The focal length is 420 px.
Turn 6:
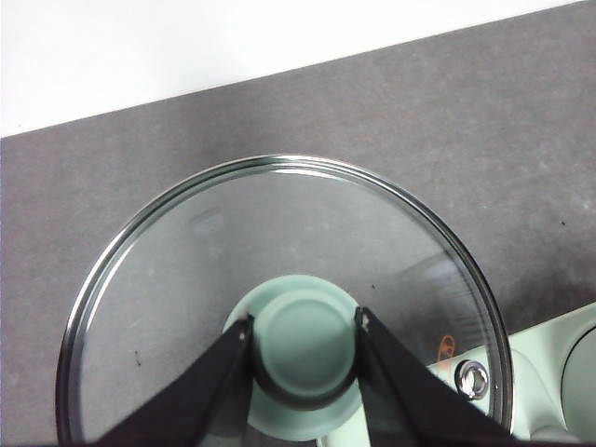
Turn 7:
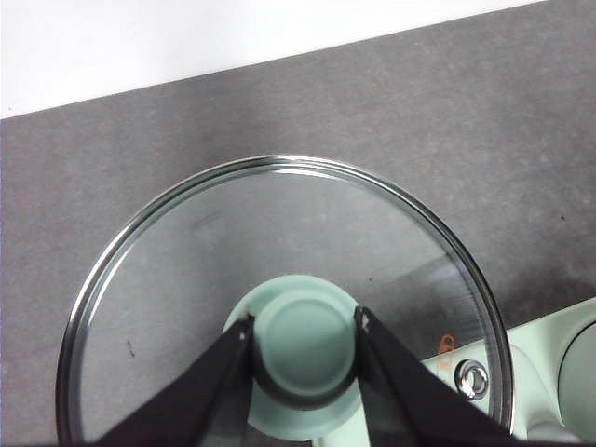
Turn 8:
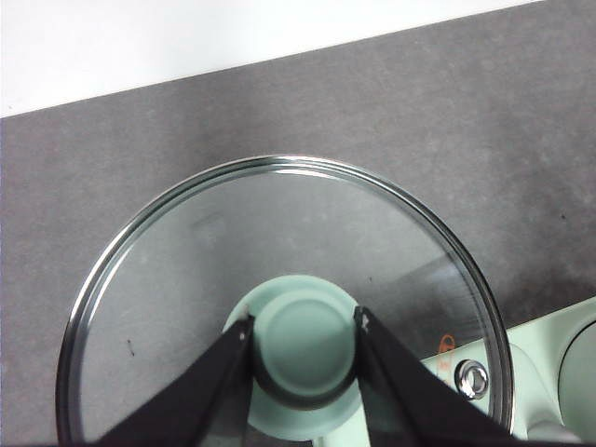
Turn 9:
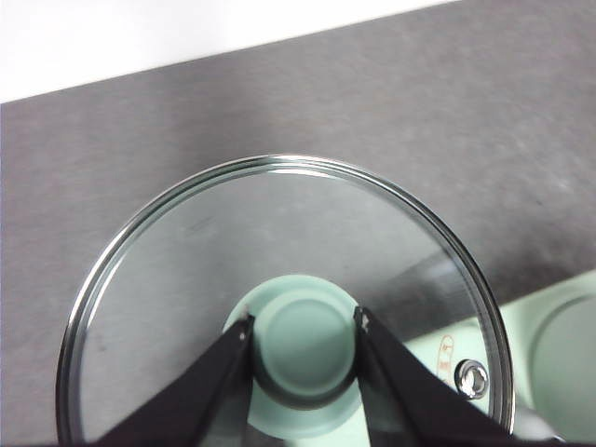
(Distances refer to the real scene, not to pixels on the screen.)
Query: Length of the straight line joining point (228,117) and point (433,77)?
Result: 25.0 centimeters
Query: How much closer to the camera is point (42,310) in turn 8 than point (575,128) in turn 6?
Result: 12.7 centimeters
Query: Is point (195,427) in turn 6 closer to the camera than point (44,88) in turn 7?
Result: yes
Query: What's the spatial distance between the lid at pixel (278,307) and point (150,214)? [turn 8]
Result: 7.4 centimeters
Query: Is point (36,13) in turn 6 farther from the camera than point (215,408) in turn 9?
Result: yes
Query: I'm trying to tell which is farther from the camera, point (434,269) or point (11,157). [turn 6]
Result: point (11,157)
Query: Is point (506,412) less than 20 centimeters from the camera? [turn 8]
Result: yes
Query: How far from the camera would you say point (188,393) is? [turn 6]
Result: 8.0 centimeters
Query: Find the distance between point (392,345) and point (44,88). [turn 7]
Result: 47.8 centimeters
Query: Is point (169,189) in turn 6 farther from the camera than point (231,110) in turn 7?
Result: no
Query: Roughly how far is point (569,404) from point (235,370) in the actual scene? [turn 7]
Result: 32.6 centimeters
